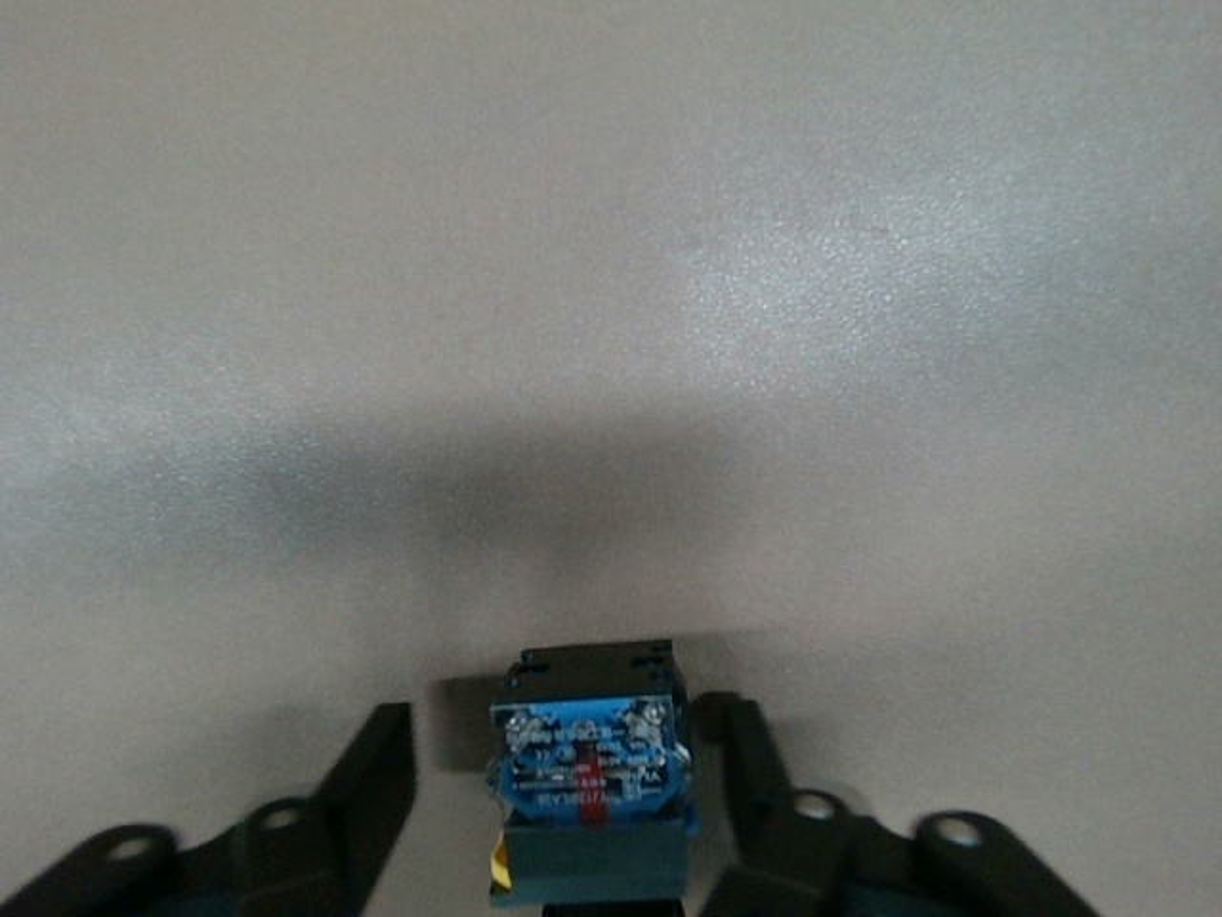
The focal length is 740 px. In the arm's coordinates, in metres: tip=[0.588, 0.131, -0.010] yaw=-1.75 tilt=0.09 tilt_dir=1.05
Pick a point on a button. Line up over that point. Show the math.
Button: at (581, 784)
Where the gripper would land: (566, 730)
Gap right in the picture: about 0.007 m
Gap up in the picture: about 0.004 m
Picture right, in the arm's axes = (cos(yaw), sin(yaw)) = (cos(-1.75), sin(-1.75)) = (-0.178, -0.984)
Picture up, in the arm's axes = (-sin(yaw), cos(yaw)) = (0.984, -0.178)
Move = gap right * picture right + gap up * picture up = 0.007 * (-0.178, -0.984) + 0.004 * (0.984, -0.178) = (0.003, -0.008) m
Goal = tip + move = (0.588, 0.131) + (0.003, -0.008) = (0.591, 0.123) m
Distance to move = sqrt(0.003^2 + (-0.008)^2) = 0.009 m
Lined up before moving (within 0.02 m)? 0.009 < 0.02, so yes
